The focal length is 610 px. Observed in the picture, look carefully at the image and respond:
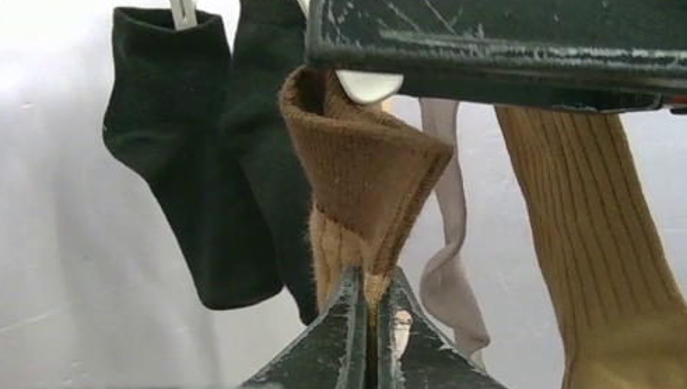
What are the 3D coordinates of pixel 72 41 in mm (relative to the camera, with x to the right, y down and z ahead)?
(-212, -120, 488)

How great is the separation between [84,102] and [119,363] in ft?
0.72

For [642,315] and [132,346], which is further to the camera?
[132,346]

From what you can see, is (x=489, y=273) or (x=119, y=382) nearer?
(x=119, y=382)

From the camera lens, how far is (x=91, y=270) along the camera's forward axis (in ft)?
1.66

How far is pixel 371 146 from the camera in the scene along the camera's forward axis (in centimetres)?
12.7

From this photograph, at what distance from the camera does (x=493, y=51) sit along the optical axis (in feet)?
0.29

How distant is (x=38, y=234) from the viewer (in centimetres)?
47.2

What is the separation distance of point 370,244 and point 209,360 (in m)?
0.51

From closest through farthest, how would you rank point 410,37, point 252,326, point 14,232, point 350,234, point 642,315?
point 410,37 < point 350,234 < point 642,315 < point 14,232 < point 252,326

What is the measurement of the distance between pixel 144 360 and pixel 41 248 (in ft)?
0.45

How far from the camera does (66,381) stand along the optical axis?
1.604 ft

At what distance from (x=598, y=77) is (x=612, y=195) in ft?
0.43

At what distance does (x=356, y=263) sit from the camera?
13.7 cm

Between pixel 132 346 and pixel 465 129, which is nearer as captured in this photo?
pixel 132 346

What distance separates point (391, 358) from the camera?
0.09 metres

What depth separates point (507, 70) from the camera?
0.295ft

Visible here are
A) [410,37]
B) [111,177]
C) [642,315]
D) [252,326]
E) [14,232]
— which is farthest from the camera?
[252,326]

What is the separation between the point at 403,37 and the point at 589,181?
13.7 cm

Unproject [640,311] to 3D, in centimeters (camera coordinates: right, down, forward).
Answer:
(10.7, 4.2, 21.0)

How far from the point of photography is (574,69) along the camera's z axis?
0.285 ft

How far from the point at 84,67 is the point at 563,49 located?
0.48 m

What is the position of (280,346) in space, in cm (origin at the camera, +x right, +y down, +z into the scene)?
(-7.0, 17.1, 68.3)
